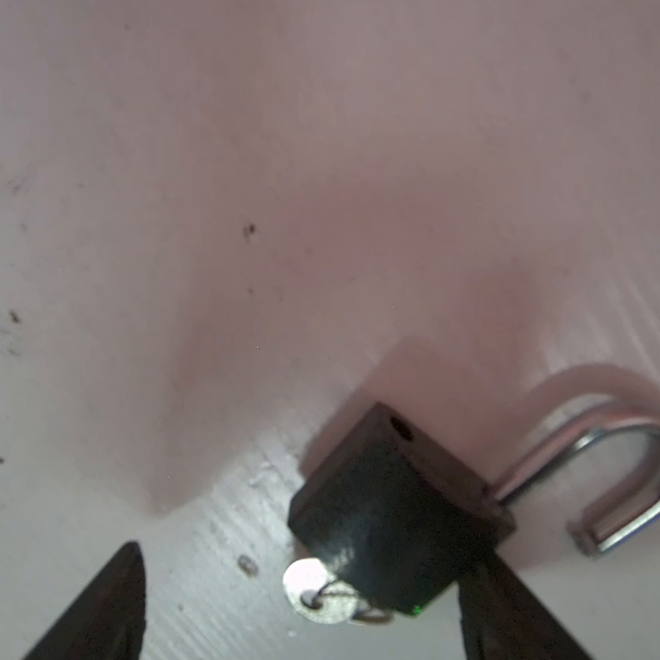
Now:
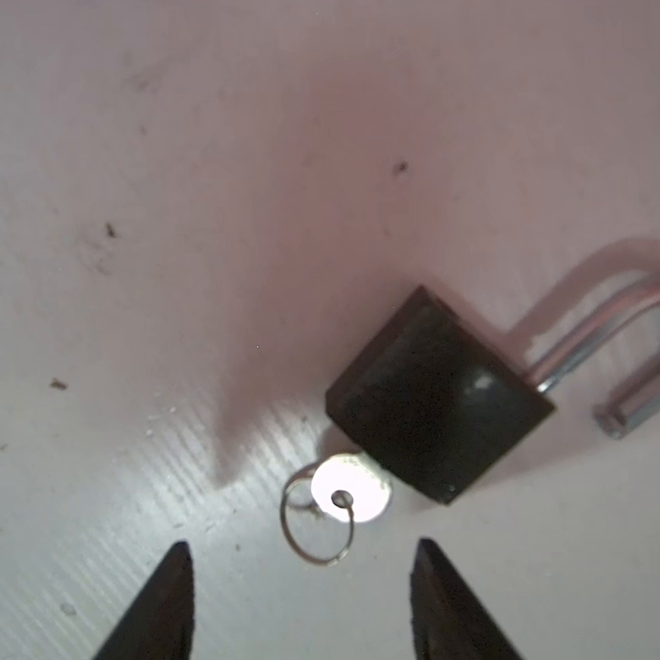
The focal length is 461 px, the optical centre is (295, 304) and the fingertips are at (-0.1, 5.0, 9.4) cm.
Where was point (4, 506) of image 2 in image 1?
out of view
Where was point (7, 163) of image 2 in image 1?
out of view
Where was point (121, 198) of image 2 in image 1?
[17, 288]
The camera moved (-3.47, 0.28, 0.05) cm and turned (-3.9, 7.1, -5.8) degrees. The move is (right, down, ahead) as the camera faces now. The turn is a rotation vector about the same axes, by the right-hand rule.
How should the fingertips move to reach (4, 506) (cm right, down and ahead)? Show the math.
Match in image 1: out of view, so can't triangulate
Depth ≈ 11.4 cm
Right of the camera ≈ -7.2 cm
Down from the camera ≈ 4.7 cm
Offset = (right, down, depth) - fingertips = (-7.2, 4.7, 11.4) - (-0.1, 5.0, 9.4) = (-7.1, -0.3, 2.0) cm
Between the fingers? no
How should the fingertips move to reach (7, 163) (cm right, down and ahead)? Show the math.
Match in image 1: out of view, so can't triangulate
Depth ≈ 8.5 cm
Right of the camera ≈ -5.3 cm
Down from the camera ≈ -2.4 cm
Offset = (right, down, depth) - fingertips = (-5.3, -2.4, 8.5) - (-0.1, 5.0, 9.4) = (-5.2, -7.4, -0.9) cm
Between the fingers? no
